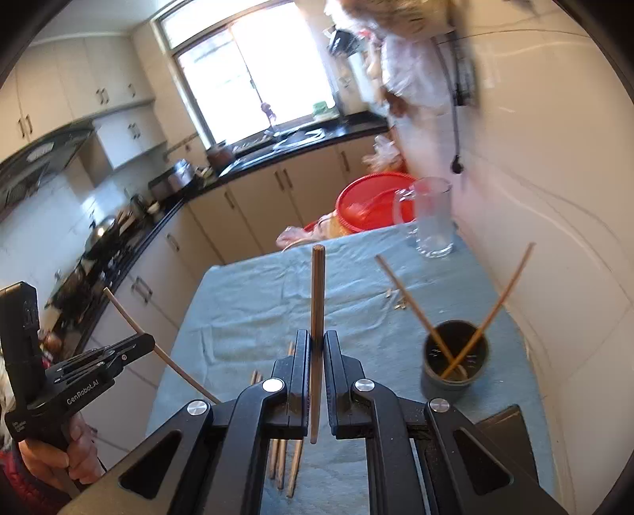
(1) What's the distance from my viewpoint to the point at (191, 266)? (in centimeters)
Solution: 148.9 centimeters.
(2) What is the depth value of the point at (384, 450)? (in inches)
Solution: 2.0 inches.
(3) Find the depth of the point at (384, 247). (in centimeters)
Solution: 53.7 centimeters.
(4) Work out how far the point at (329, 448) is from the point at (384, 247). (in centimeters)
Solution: 42.6 centimeters.
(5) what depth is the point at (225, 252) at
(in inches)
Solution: 72.0 inches.
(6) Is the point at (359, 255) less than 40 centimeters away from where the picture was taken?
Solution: Nope.
